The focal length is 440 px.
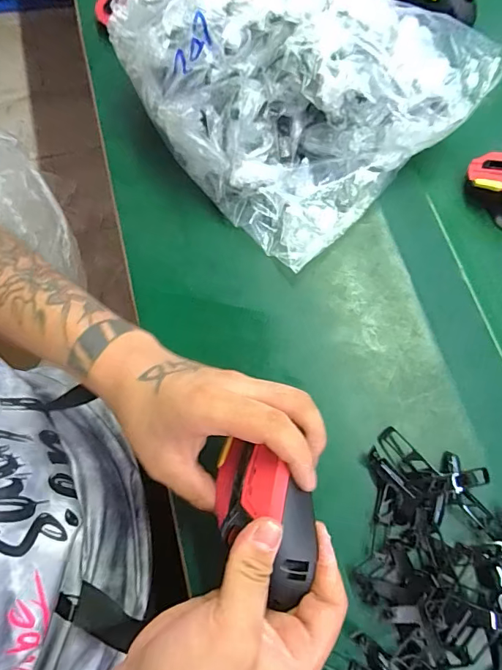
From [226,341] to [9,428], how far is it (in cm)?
17.4

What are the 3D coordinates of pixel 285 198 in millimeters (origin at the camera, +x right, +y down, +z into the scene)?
(33, -127, 419)

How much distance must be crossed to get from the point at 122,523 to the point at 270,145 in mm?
373

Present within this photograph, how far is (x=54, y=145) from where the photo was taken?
1407 millimetres

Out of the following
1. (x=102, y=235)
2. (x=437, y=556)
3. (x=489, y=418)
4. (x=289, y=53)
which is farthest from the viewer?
(x=102, y=235)

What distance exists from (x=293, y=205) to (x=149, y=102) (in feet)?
0.524

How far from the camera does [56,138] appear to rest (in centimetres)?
142.0

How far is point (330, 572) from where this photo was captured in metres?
0.248

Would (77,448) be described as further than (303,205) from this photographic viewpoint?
No

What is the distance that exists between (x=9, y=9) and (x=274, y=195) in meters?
1.703

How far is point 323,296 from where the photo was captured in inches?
15.80

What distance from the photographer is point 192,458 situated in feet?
0.926

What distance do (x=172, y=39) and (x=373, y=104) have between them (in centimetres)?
18.4

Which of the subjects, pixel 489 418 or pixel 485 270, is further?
pixel 485 270

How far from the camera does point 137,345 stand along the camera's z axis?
323 mm

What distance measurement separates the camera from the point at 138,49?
0.418 meters

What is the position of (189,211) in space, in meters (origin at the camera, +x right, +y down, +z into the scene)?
(-0.058, -0.119, 0.440)

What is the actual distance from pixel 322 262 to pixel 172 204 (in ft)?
0.518

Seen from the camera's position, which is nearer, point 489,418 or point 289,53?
point 489,418

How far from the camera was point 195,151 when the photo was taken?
41.3cm

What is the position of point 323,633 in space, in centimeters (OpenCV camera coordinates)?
(4.0, 16.5, 23.5)

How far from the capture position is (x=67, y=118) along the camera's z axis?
4.666 feet

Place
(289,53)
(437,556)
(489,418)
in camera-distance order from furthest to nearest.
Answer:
(289,53) → (489,418) → (437,556)
